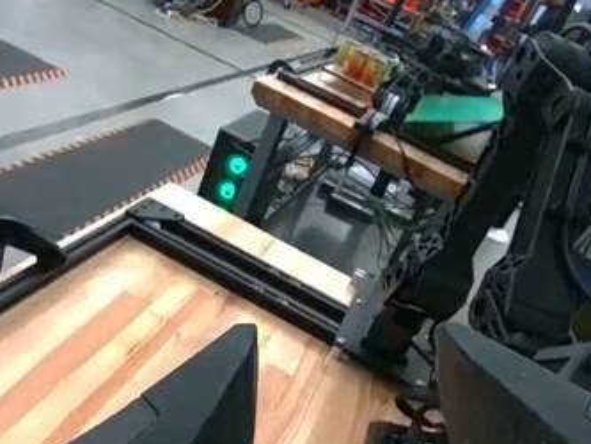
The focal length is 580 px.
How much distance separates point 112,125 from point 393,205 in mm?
1548

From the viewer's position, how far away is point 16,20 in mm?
3886

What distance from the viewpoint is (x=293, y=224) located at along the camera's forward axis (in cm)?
256.4

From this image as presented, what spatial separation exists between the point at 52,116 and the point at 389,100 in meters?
1.912

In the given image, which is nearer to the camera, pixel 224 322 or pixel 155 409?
pixel 155 409

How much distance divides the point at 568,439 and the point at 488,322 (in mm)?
427

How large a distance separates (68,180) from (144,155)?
528 millimetres

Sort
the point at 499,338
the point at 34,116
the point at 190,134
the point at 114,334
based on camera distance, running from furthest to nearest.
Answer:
the point at 190,134
the point at 34,116
the point at 114,334
the point at 499,338

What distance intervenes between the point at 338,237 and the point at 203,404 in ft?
8.352

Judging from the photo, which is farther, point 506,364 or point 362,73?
point 362,73

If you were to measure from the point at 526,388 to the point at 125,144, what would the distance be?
3.051 m

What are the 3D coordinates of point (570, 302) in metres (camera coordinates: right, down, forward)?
(0.226, 0.067, 0.466)

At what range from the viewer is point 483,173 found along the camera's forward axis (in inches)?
23.51

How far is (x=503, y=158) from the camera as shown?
0.585 meters

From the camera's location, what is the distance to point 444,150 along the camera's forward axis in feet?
5.797

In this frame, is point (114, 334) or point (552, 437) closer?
point (552, 437)

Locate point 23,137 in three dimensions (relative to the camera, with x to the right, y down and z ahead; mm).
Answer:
(-1242, -383, 2652)

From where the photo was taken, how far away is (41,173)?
2.461 metres

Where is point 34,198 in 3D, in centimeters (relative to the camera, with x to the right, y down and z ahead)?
(-103.3, -9.3, 228.6)

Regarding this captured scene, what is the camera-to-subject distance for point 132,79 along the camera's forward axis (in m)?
3.770

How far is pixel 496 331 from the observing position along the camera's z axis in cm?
45.9

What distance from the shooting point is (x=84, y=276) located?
652mm

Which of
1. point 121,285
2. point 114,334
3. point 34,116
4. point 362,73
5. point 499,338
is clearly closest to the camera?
point 499,338
